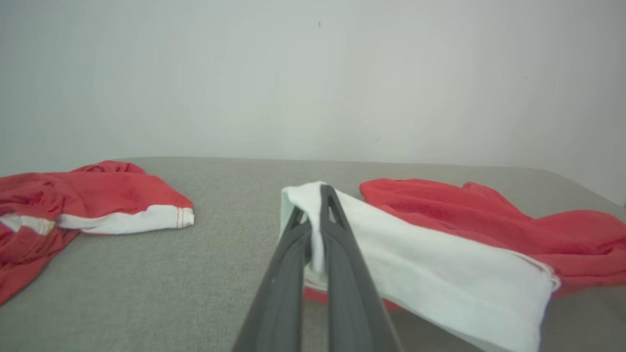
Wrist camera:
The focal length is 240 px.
How far is it from the spot at pixel [443, 66] over to the spot at pixel [186, 108], in meters? Number only.

0.617

what is distance of the spot at pixel [487, 53] to the camera
Answer in meters. Number only.

0.555

Given the spot at pixel [186, 108] and the spot at pixel [126, 260], return the one farther from the camera.

spot at pixel [186, 108]

Give me the range from the camera to the spot at pixel [223, 332]. Answer in meters. Number only.

0.177

